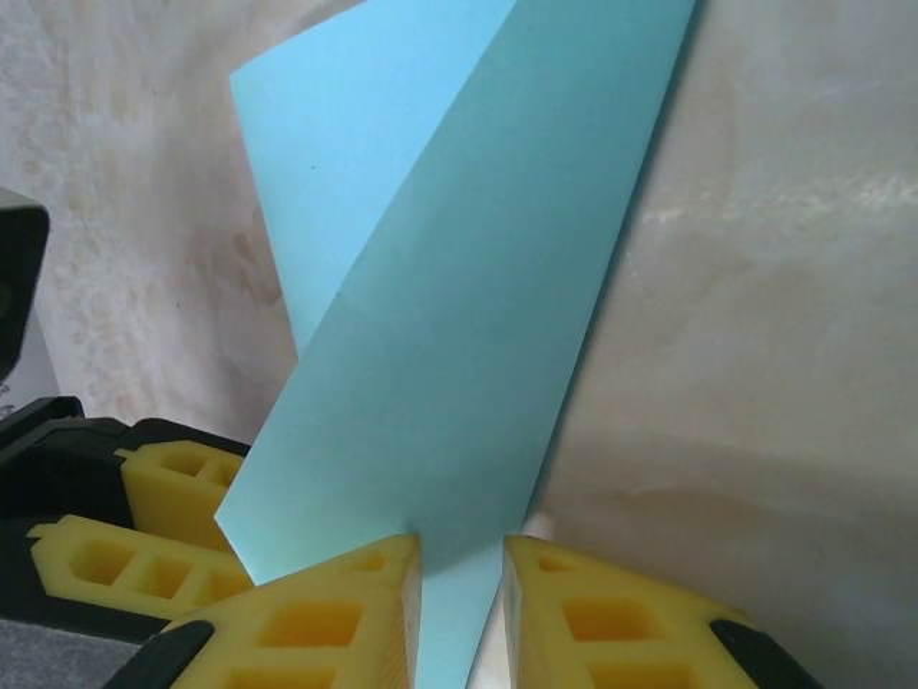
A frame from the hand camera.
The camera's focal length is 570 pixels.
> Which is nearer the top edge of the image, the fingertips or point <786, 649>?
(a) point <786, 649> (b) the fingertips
b
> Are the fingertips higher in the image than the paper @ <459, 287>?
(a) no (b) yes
a
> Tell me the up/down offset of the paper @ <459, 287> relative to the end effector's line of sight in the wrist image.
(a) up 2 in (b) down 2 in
a
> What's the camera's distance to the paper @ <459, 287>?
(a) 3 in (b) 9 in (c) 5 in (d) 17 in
a
